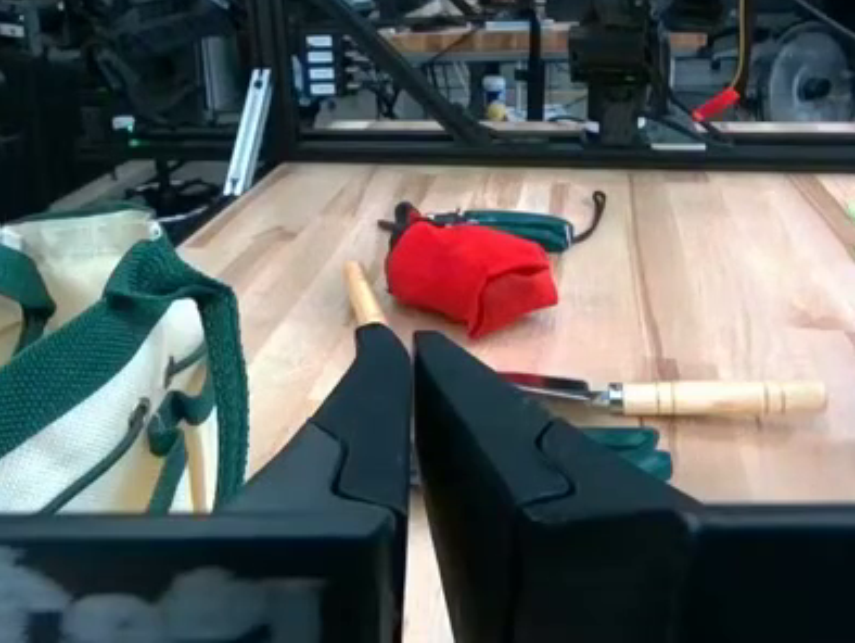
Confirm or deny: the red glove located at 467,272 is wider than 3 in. Nope.
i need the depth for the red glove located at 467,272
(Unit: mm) 426 mm.
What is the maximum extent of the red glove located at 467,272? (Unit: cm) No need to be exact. 10 cm.
